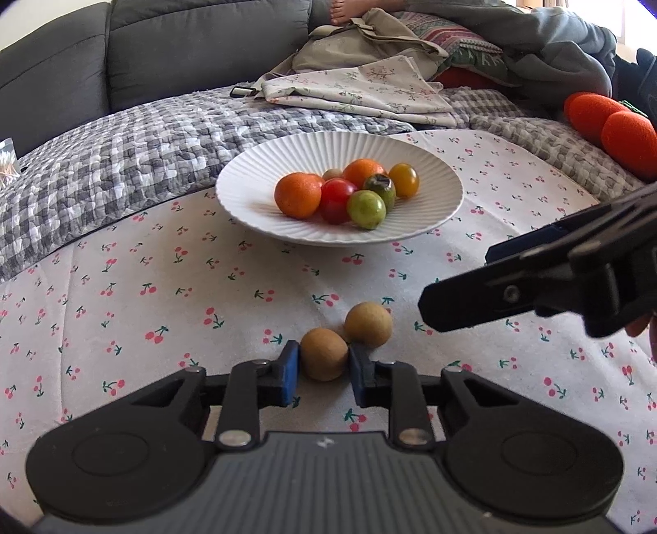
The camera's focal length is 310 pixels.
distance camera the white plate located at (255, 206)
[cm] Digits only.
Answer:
23.9
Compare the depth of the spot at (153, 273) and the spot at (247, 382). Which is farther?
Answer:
spot at (153, 273)
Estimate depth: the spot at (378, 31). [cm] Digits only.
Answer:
57.7
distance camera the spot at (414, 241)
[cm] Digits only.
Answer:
25.2
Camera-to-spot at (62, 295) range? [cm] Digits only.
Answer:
20.5
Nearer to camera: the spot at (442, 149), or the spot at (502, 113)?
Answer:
spot at (442, 149)
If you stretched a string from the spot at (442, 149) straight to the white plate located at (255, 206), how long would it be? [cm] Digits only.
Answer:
29.0
